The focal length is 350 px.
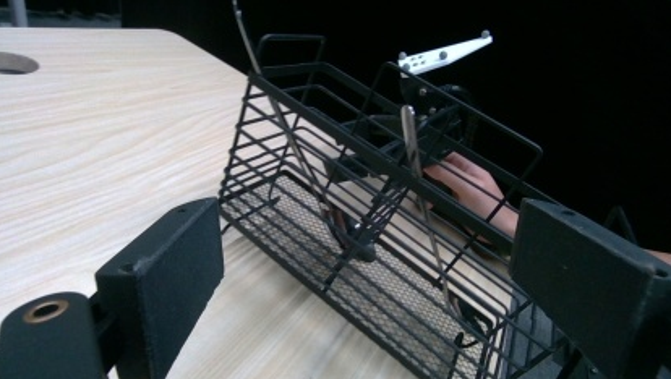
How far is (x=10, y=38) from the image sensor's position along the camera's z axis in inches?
14.71

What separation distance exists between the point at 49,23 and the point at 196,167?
7.104ft

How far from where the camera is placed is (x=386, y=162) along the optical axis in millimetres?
163

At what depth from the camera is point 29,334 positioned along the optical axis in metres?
0.051

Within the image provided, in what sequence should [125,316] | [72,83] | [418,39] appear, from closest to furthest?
1. [125,316]
2. [72,83]
3. [418,39]

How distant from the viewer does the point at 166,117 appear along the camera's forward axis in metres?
0.360

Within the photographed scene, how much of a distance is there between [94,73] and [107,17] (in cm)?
222.5

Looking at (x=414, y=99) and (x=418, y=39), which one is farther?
(x=418, y=39)

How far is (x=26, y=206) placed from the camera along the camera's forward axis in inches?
8.85

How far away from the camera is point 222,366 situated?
0.190 meters

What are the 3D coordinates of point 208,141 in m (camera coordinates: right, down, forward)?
(-0.128, -0.048, 0.352)

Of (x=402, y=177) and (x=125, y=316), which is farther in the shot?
(x=402, y=177)

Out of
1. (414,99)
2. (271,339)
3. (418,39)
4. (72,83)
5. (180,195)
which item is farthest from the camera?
(418,39)

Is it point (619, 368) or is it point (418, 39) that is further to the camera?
point (418, 39)

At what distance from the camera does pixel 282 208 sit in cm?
31.1

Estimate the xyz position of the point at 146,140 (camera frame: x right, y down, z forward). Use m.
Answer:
(-0.174, -0.046, 0.321)

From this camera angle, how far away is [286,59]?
1432 millimetres

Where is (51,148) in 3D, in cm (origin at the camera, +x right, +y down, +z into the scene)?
(-22.2, -3.2, 27.1)

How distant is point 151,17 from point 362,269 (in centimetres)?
146.2

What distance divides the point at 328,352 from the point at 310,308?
3.2cm

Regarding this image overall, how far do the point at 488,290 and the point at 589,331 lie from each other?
0.882 feet

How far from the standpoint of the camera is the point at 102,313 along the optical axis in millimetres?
61

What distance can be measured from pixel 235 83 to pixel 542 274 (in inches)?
18.48
